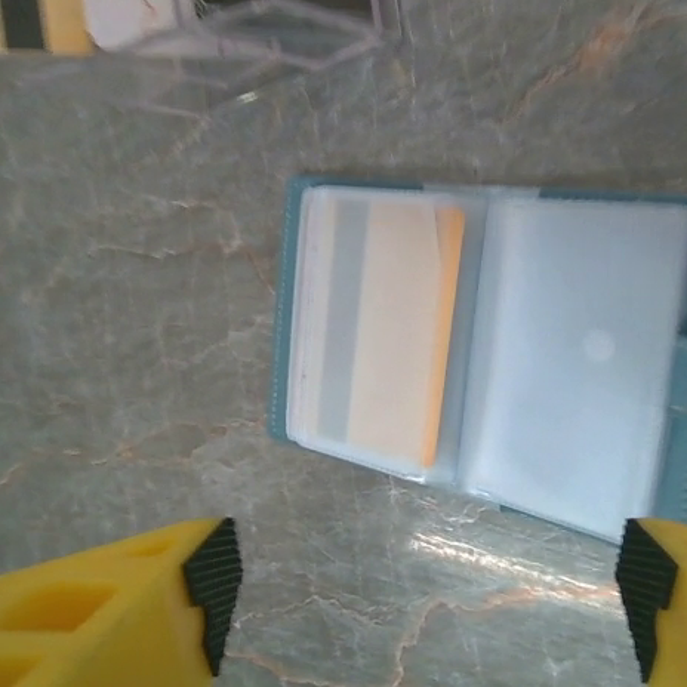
> Lateral shift needed to align the end effector with the orange-edged card near 391,332, in centimeters?
left 1.2 centimeters
> Is the orange-edged card near 391,332 still farther away than 20 centimeters along the line the tool tip is pointing?
no
